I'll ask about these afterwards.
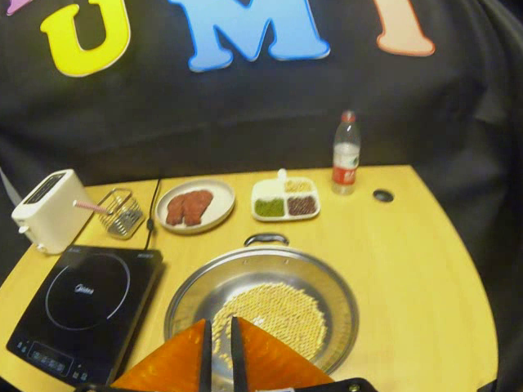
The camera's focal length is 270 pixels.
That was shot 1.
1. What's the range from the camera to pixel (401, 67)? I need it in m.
0.546 meters.
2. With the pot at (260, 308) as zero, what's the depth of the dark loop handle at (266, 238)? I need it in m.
0.162 meters.
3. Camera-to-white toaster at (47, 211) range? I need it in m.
0.501 meters.
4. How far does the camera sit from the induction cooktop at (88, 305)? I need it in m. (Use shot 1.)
0.356 meters.
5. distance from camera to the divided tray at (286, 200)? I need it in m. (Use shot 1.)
0.645 meters.
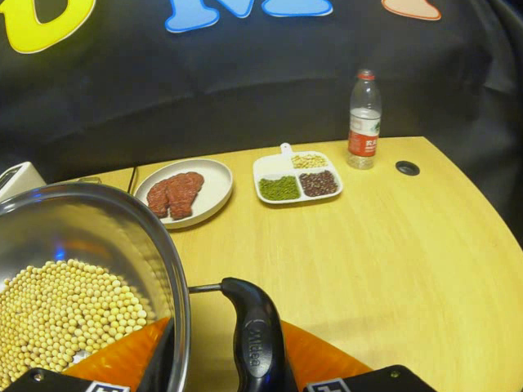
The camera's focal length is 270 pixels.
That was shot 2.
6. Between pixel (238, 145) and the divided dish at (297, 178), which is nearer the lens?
The divided dish at (297, 178).
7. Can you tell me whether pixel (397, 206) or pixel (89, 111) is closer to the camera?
Pixel (397, 206).
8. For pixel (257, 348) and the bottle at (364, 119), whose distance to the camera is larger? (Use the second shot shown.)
The bottle at (364, 119).
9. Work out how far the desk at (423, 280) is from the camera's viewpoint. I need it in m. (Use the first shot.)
0.400 meters.
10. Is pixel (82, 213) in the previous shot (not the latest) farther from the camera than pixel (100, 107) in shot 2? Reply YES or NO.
YES.
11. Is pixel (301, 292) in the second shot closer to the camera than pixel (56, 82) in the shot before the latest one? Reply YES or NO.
YES.
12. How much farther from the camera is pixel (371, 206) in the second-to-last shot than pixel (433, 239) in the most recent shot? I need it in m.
0.253 meters.
